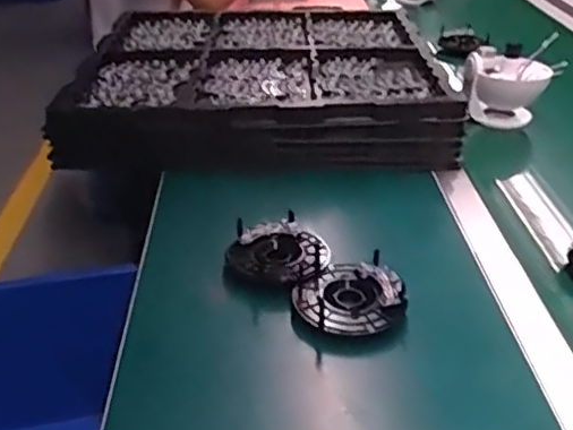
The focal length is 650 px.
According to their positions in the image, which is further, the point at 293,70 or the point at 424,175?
the point at 293,70

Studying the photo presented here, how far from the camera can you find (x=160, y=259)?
2.216ft

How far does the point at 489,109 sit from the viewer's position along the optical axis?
0.979m

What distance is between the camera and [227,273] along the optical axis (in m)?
0.635

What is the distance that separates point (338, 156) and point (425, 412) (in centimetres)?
39.1

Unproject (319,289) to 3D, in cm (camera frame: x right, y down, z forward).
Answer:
(3.1, 7.0, 61.0)

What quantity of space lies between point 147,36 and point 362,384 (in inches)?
30.90

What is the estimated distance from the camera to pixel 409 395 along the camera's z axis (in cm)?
55.7

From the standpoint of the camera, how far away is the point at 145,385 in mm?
580

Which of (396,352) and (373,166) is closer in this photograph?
(396,352)

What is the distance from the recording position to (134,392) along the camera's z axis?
57.7 cm

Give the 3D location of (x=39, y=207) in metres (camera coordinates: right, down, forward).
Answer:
(-0.793, -0.023, 2.078)

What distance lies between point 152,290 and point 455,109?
17.08 inches

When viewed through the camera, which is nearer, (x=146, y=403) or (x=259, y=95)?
(x=146, y=403)

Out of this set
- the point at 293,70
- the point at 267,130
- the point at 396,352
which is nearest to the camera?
the point at 396,352

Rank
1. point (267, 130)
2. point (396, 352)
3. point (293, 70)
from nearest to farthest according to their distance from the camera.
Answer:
1. point (396, 352)
2. point (267, 130)
3. point (293, 70)

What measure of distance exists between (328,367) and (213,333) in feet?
0.360

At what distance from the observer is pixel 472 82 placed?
959 mm

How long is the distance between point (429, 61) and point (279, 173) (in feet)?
0.961

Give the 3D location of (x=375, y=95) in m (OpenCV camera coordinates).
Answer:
(0.119, -0.160, 0.887)

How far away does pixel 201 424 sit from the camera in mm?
580

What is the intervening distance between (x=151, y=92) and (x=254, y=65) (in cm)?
17.3

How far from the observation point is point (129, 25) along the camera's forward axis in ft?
3.851
